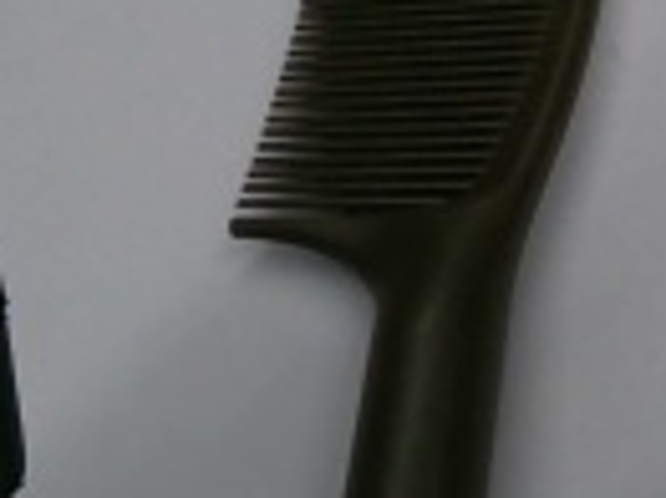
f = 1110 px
Give me the range from the camera to the dark comb near (429, 312). I need it in cm. Just the number.

15.1

Give me the range from the camera to the surface at (200, 424). I need it in cm. Just the number.

16.5

Give me the range from the camera to the surface at (449, 154). I need it in cm. Just the number.

16.3

